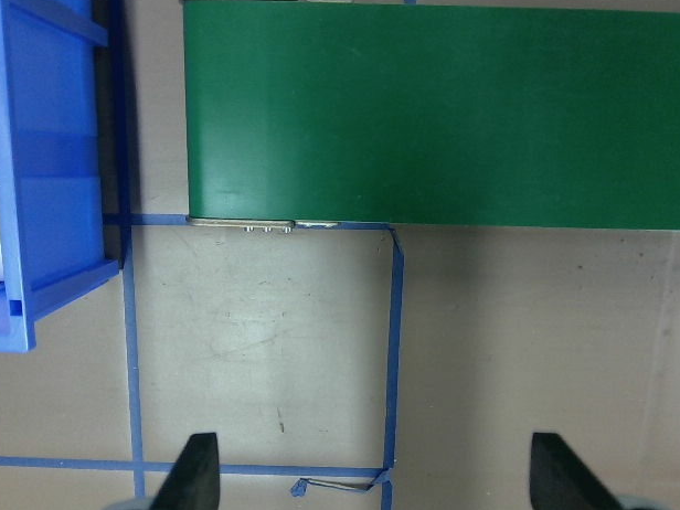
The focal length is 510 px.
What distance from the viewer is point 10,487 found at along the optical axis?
0.497 metres

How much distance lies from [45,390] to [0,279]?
0.116m

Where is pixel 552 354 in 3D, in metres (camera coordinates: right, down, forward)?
(0.194, 0.092, 0.468)

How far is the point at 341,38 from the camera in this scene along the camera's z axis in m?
0.357

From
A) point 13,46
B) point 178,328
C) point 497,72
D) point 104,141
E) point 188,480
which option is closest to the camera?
point 188,480

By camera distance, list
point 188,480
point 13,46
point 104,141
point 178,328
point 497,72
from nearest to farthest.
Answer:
point 188,480 < point 13,46 < point 497,72 < point 104,141 < point 178,328

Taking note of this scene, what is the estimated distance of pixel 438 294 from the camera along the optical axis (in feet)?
1.506

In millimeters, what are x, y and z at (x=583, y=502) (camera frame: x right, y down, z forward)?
(55, 56, 114)

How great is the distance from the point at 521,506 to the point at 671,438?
0.155 metres

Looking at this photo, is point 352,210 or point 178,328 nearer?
point 352,210

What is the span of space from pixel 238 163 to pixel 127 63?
0.149 m

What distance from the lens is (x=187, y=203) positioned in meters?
0.447

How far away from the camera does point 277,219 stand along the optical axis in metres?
0.377

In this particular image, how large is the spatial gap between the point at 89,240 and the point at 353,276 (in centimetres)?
22.5

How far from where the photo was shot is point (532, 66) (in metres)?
0.360

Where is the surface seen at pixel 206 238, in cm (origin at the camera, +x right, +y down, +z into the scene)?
(-11.7, -1.4, 45.2)

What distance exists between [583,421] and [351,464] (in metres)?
0.222

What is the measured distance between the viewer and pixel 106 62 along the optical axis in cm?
42.6

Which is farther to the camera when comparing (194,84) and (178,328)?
(178,328)

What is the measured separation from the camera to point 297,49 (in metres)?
0.358

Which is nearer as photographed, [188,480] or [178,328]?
[188,480]

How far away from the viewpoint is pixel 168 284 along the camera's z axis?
460 millimetres

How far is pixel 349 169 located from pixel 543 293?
21.7cm
